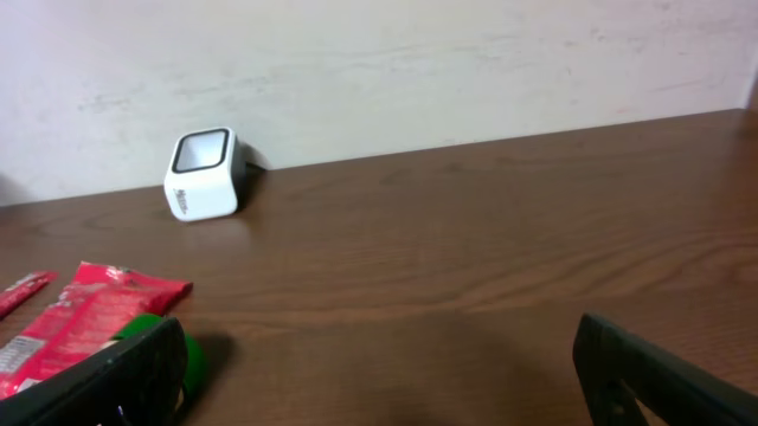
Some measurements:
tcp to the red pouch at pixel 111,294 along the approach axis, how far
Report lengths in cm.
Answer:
About 20.5 cm
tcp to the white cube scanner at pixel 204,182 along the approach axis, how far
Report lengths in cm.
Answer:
About 38.0 cm
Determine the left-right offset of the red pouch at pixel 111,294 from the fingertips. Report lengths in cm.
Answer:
Left 23.7 cm
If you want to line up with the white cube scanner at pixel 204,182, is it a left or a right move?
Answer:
Left
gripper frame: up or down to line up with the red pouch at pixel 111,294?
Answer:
Down
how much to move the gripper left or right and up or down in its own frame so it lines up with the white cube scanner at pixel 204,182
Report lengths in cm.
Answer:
Left 21.8 cm; down 9.6 cm
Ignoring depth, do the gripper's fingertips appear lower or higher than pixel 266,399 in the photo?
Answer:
Higher
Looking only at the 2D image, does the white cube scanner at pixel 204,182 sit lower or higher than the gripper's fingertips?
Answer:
Higher
